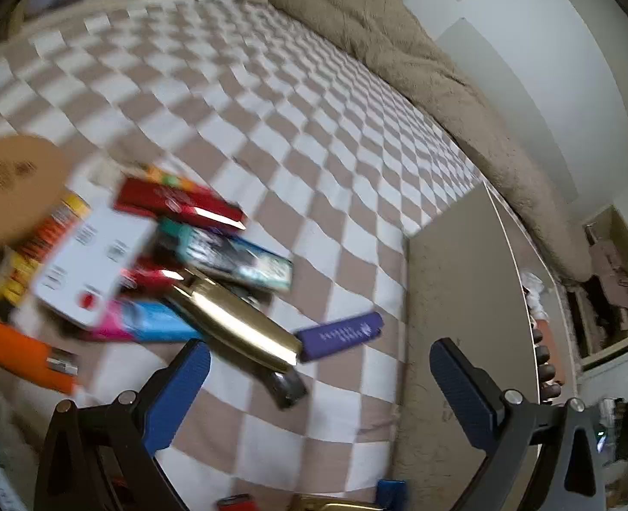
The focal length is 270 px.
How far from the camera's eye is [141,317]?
0.104 metres

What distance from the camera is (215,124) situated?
0.660 ft

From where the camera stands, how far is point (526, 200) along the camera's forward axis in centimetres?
74.8

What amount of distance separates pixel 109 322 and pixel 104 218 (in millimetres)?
56

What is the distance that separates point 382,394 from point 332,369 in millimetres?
52

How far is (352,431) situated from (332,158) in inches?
10.46

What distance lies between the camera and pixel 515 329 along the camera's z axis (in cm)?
12.9

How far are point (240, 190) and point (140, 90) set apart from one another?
0.466ft

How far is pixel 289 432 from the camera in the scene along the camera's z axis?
0.128 meters

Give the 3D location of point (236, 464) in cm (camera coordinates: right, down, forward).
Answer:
(-4.1, 10.8, 10.2)

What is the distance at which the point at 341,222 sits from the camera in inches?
9.53

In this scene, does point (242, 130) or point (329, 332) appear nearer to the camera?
point (329, 332)

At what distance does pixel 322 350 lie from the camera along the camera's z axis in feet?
0.529

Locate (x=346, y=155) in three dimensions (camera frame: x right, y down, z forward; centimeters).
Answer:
(3.9, -12.1, 30.4)

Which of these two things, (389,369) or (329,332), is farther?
(389,369)

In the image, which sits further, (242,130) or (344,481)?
(242,130)

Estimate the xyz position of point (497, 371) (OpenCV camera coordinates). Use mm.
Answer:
(117, 72, 126)

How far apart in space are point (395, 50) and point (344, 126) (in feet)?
1.732

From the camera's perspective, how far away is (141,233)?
0.118 m

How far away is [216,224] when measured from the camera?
0.481 ft

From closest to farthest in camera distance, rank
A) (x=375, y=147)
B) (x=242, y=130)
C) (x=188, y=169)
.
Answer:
(x=188, y=169) → (x=242, y=130) → (x=375, y=147)

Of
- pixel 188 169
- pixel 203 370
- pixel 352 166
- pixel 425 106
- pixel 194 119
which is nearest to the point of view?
pixel 203 370

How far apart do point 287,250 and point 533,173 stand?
1.052 metres
